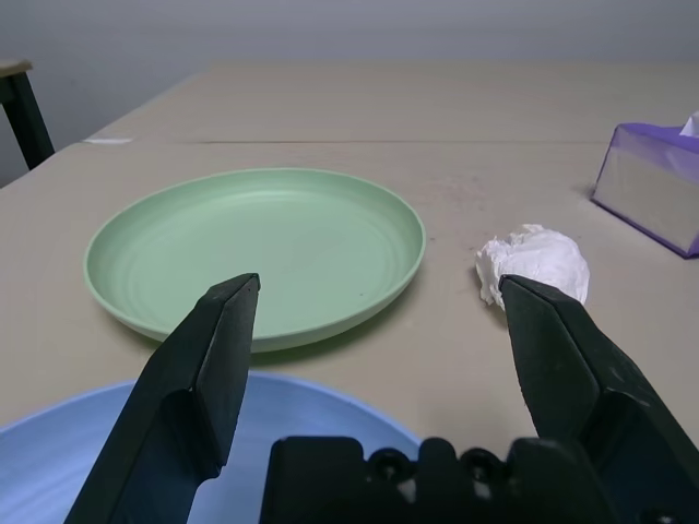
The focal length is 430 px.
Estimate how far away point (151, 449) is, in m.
0.07
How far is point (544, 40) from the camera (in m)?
1.01
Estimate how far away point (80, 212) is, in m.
0.34
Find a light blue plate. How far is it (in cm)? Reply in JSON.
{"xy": [49, 450], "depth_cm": 14.5}
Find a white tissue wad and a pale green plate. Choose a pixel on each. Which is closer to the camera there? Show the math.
White tissue wad: at (540, 253), depth ≈ 23.8 cm
Pale green plate: at (333, 245), depth ≈ 28.8 cm
Depths: 23.8 < 28.8
Closer: white tissue wad
